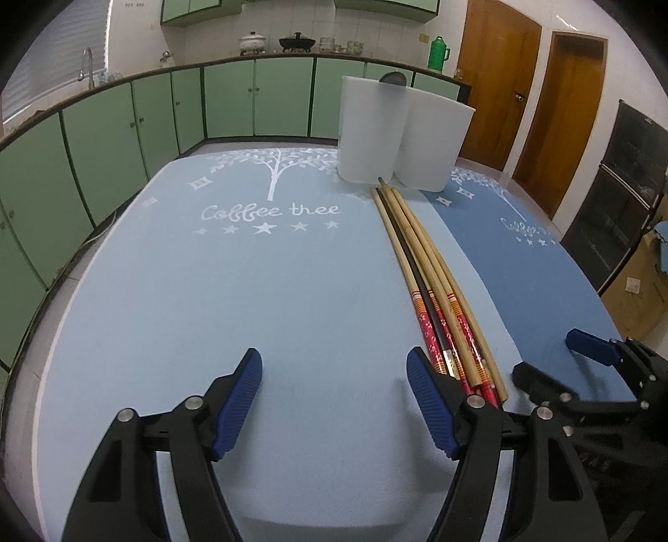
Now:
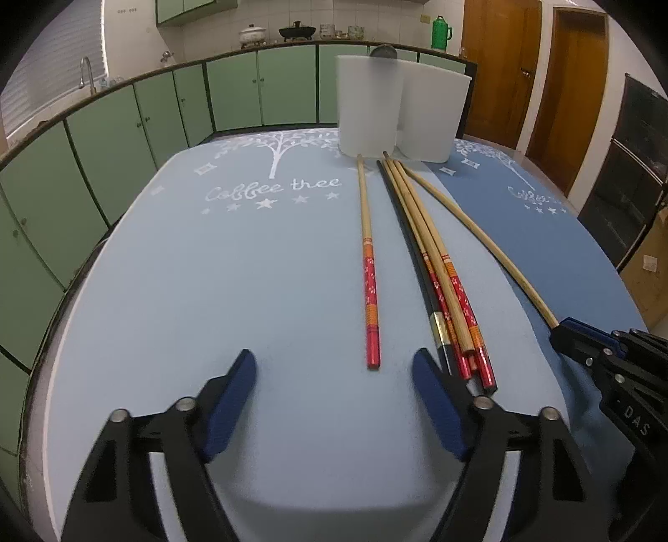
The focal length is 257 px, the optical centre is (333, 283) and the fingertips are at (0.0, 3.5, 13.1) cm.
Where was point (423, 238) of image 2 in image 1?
[427, 274]
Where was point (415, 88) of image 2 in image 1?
[419, 117]
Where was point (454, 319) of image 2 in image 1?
[462, 357]
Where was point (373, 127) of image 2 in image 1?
[373, 154]
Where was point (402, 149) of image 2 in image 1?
[400, 176]
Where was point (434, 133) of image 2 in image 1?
[434, 163]
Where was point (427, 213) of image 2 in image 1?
[430, 248]
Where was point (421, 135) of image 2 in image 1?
[421, 165]
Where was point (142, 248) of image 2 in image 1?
[135, 264]
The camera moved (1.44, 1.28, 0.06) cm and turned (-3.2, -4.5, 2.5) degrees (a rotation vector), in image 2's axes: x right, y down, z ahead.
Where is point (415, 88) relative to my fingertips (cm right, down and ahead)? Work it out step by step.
In image 1: (419, 117)
Lens distortion: too large to triangulate
Estimated depth ~ 20.2 cm
Right of the camera ~ 8.6 cm
Down from the camera ~ -20.6 cm
Offset = (right, down, depth) - fingertips = (8.6, -20.6, 20.2) - (0.0, 3.5, 13.1) = (8.6, -24.1, 7.1) cm
Would closing now pinch that exact spot? no
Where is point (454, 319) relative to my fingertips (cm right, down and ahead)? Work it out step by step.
In image 1: (462, 357)
Lens distortion: too large to triangulate
Estimated depth ~ 13.0 cm
Right of the camera ~ 6.7 cm
Down from the camera ~ 2.0 cm
Offset = (right, down, depth) - fingertips = (6.7, 2.0, 13.0) - (0.0, 3.5, 13.1) = (6.7, -1.5, -0.1) cm
Would closing now pinch that exact spot? no
